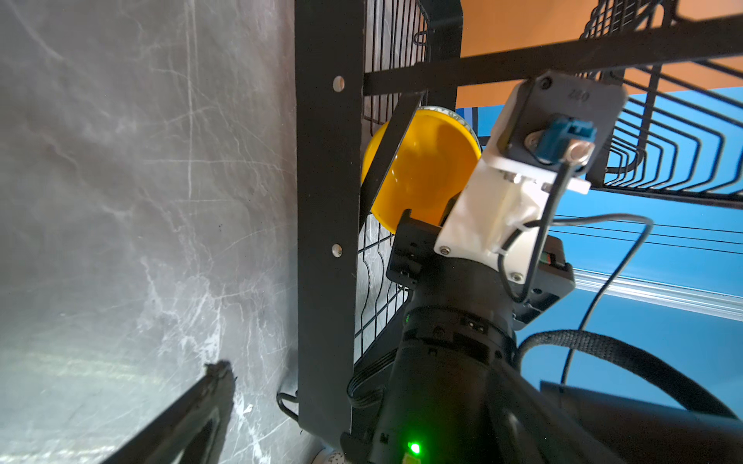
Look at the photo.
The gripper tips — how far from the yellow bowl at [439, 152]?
209 mm in a straight line.

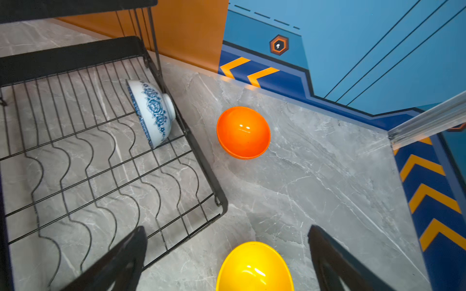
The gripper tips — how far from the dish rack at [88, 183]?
313 mm in a straight line.

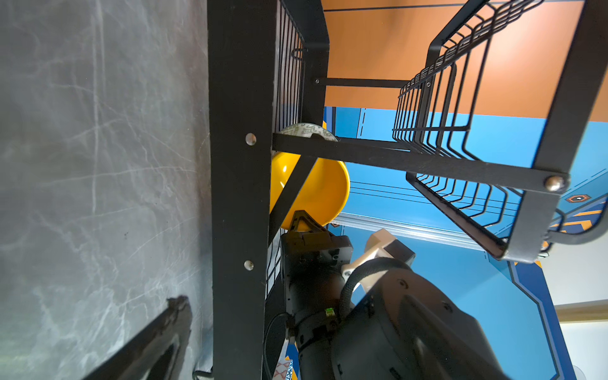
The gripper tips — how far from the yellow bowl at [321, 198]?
199 mm in a straight line.

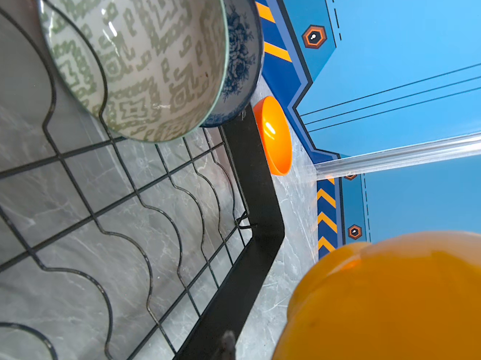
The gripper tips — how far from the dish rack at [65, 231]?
141 mm in a straight line.

